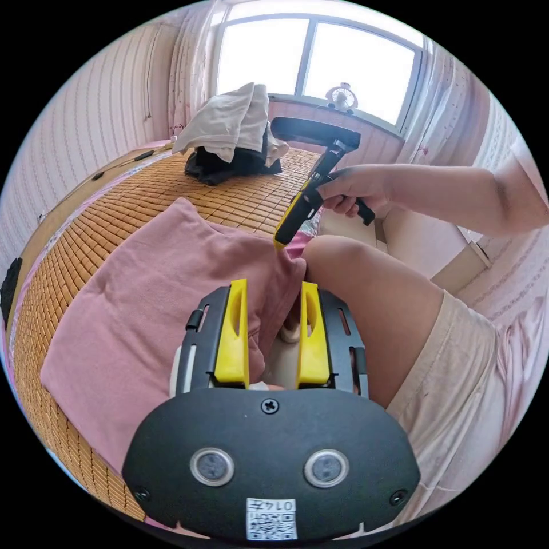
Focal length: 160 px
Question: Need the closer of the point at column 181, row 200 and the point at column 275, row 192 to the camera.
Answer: the point at column 181, row 200

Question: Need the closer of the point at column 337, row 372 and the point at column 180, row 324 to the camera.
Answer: the point at column 337, row 372

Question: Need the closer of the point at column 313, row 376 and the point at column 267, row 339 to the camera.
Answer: the point at column 313, row 376

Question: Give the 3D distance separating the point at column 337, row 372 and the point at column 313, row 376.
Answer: roughly 0.4 inches

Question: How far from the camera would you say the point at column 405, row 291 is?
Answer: roughly 7.1 inches

